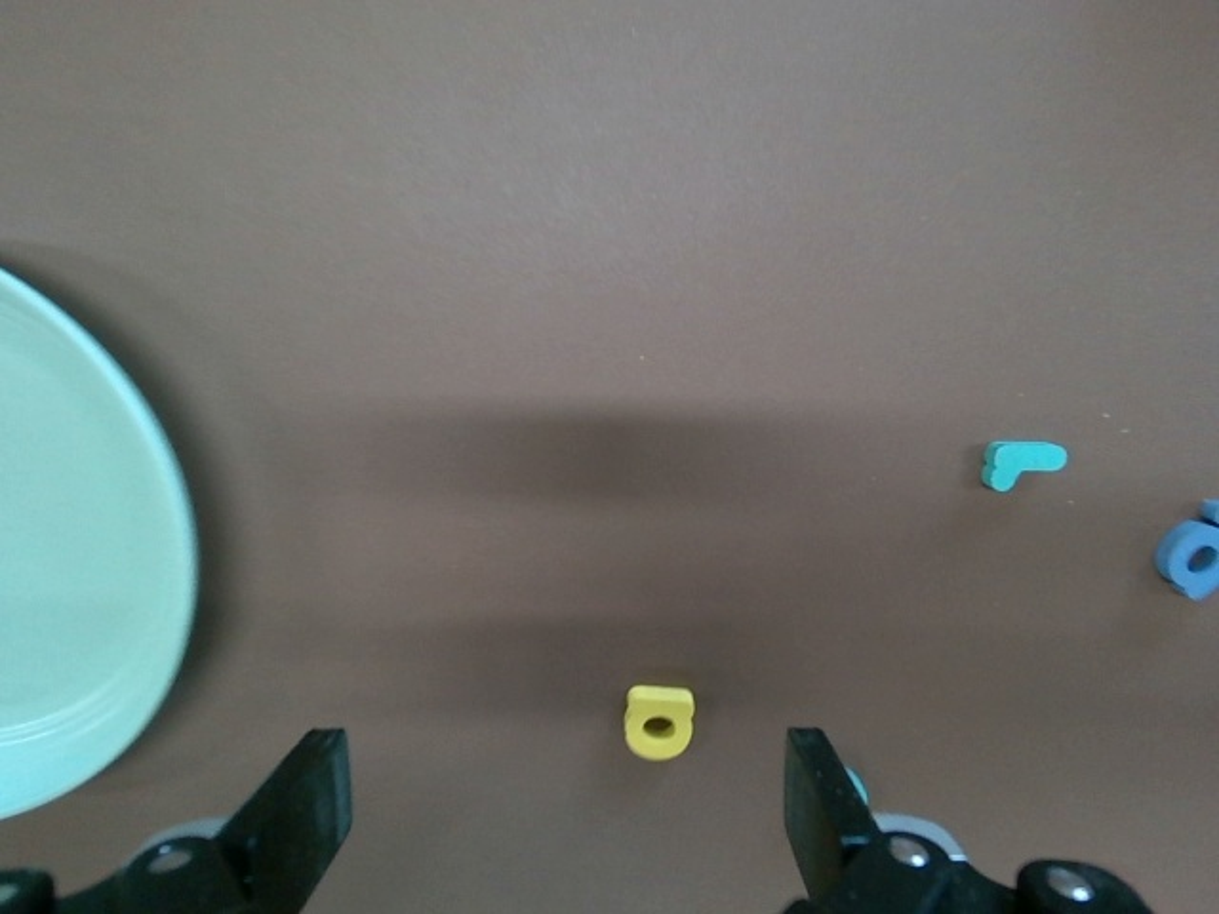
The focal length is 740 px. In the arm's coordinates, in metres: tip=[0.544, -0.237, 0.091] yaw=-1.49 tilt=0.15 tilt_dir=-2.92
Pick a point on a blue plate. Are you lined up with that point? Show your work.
Blue plate: at (99, 566)
Spot straight below the gripper: (579, 574)
Offset right in the picture ~ -0.165 m
Offset up in the picture ~ 0.009 m
Picture right, in the arm's axes = (cos(yaw), sin(yaw)) = (cos(-1.49), sin(-1.49)) = (0.081, -0.997)
Picture up, in the arm's axes = (-sin(yaw), cos(yaw)) = (0.997, 0.081)
Move = offset right * picture right + offset up * picture up = -0.165 * (0.081, -0.997) + 0.009 * (0.997, 0.081) = (-0.004, 0.165) m
Goal = tip + move = (0.544, -0.237) + (-0.004, 0.165) = (0.540, -0.072) m
Length of the move = sqrt((-0.004)**2 + 0.165**2) = 0.165 m
Lined up (within 0.02 m)? 0.165 >= 0.02, so no
